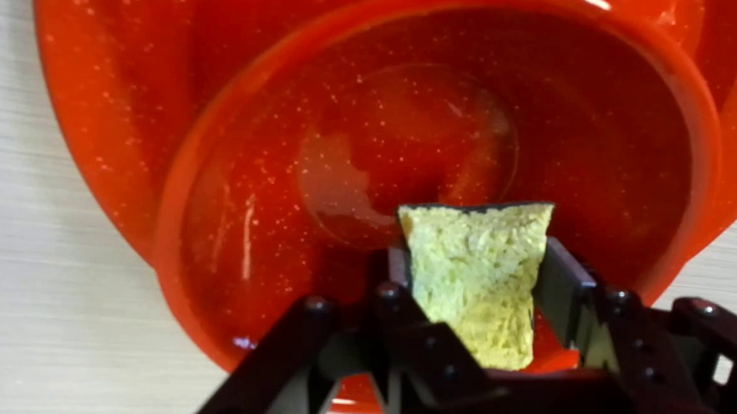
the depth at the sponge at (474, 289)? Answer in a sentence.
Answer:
In camera coordinates, the sponge at (474, 289) has a depth of 6.0 inches.
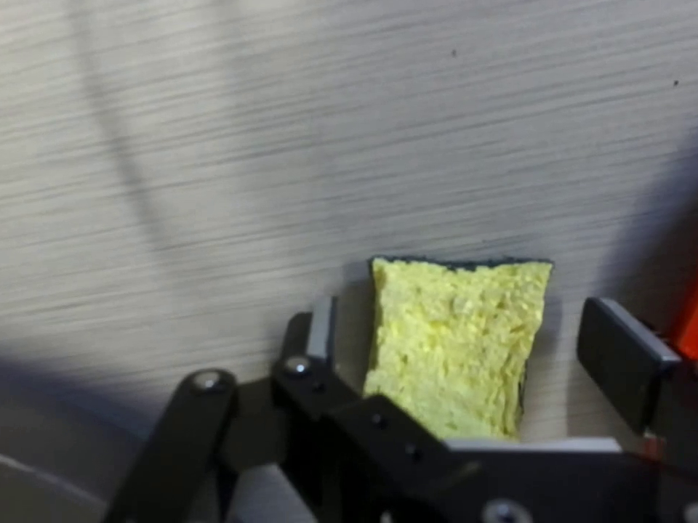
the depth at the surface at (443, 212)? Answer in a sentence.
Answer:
In camera coordinates, the surface at (443, 212) has a depth of 6.3 inches.
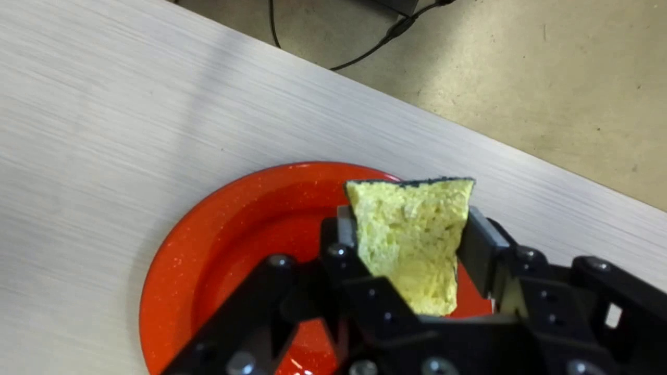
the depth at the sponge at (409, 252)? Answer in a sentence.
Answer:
In camera coordinates, the sponge at (409, 252) has a depth of 6.1 inches.
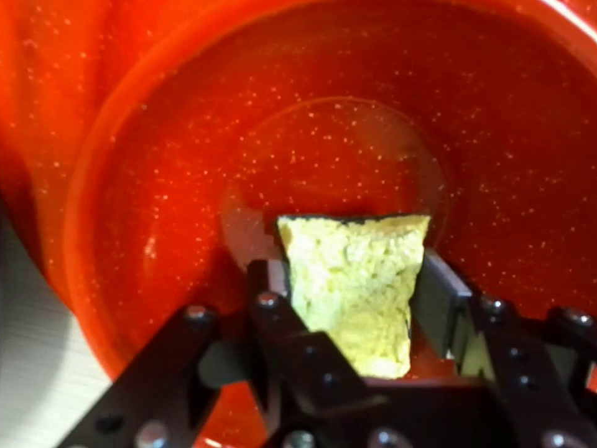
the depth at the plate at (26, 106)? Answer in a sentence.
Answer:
In camera coordinates, the plate at (26, 106) has a depth of 5.8 inches.
